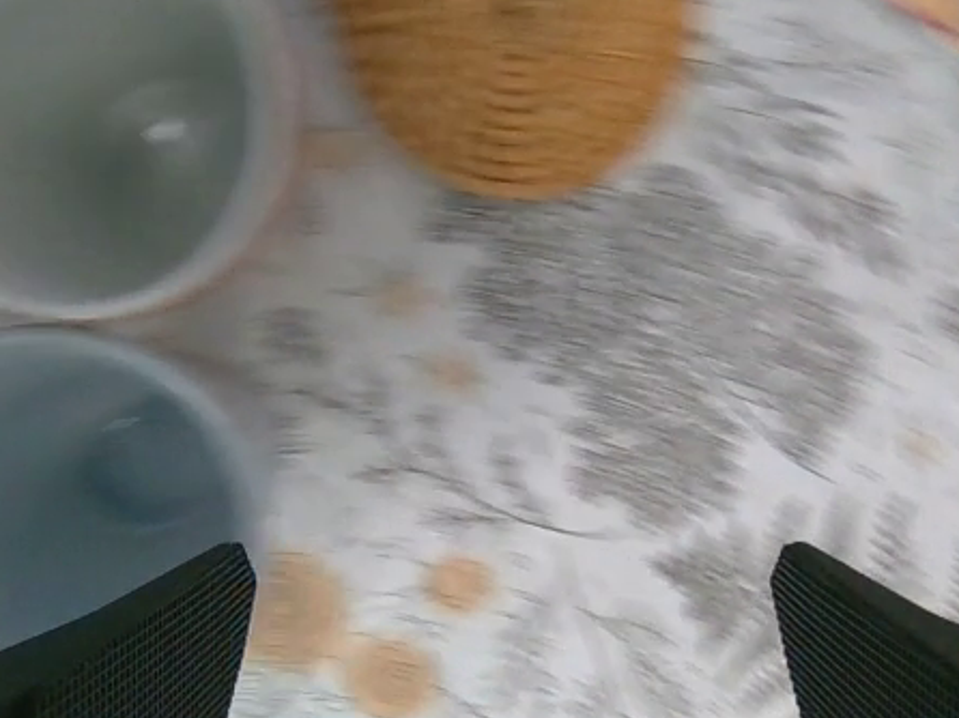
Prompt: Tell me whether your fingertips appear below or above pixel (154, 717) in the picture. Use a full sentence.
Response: In the picture, the fingertips are above pixel (154, 717).

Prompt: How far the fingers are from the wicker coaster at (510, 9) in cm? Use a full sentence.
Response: The distance from the fingertips to the wicker coaster at (510, 9) is 18.2 centimeters.

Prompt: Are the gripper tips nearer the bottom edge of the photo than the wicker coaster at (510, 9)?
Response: Yes.

